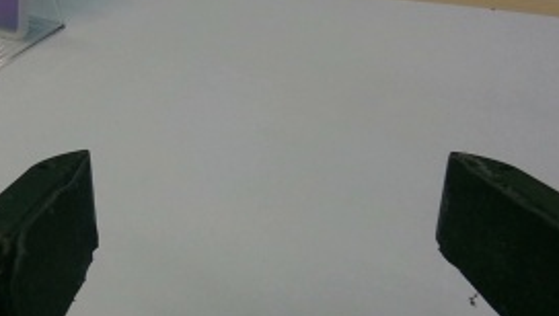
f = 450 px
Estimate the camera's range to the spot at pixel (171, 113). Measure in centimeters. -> The spot at pixel (171, 113) appears at a camera distance of 30.7 cm.
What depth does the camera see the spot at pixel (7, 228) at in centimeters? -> From where the picture was taken, the spot at pixel (7, 228) is about 6.1 cm away.
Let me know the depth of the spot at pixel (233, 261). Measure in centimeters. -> The camera's distance to the spot at pixel (233, 261) comes out to 21.9 cm.
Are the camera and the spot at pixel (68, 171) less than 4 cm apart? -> No
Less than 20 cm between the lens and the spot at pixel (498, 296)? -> Yes
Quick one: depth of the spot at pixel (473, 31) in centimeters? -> Measured from the camera, the spot at pixel (473, 31) is 36.1 cm away.
